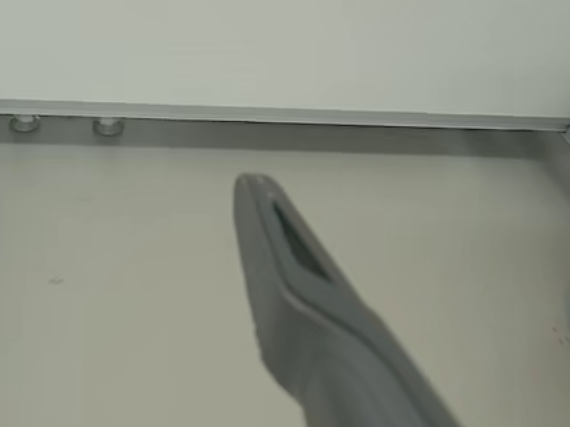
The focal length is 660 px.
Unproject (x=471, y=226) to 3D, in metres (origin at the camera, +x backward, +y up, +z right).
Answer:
(-0.764, -0.011, 0.184)

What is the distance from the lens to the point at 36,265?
59.3 centimetres

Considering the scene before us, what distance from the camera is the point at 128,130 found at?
0.748 m

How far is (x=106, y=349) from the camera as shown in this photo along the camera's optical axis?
1.820 ft

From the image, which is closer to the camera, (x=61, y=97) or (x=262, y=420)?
(x=262, y=420)

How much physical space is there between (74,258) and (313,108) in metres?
0.309

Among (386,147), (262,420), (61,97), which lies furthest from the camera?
(386,147)

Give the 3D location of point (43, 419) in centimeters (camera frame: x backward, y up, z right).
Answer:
(-50.0, -16.4, -18.4)

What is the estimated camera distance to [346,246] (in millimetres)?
702

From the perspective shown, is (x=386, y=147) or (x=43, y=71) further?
(x=386, y=147)

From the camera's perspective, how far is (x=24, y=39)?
59.5 cm

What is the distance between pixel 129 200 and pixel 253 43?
20.3 cm

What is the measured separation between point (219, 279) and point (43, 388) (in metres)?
0.195

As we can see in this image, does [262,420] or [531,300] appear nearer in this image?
[262,420]

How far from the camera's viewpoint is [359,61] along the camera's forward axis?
71.4cm

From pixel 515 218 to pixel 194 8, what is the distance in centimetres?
40.9

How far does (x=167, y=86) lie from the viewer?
0.679m

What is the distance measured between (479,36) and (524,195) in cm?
19.5

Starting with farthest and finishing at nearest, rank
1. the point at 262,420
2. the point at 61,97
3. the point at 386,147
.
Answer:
the point at 386,147 → the point at 61,97 → the point at 262,420

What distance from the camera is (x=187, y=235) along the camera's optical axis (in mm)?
662

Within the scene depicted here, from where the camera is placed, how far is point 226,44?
659mm

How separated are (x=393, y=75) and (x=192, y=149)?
22.2 cm

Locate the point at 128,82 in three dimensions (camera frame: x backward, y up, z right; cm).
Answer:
(-66.4, 13.5, -15.6)
